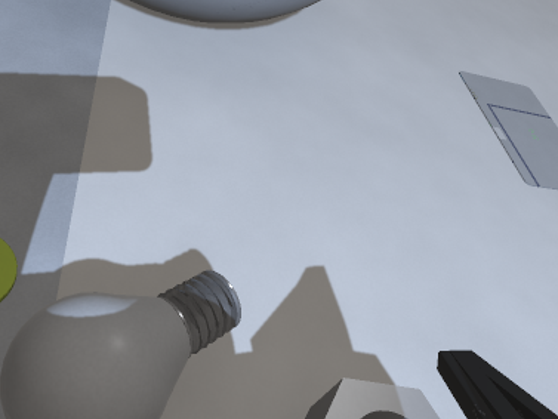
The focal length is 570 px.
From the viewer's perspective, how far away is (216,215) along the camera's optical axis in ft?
0.616

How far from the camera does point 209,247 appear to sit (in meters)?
0.178

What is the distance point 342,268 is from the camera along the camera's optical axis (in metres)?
0.194

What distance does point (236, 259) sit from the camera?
0.179 metres

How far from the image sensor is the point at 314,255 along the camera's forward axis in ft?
0.634

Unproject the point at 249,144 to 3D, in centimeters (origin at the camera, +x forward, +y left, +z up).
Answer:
(21.7, 1.1, 2.5)

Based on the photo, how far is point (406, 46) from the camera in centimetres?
32.1

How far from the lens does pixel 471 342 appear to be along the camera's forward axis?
196 millimetres

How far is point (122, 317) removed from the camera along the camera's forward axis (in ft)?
0.374
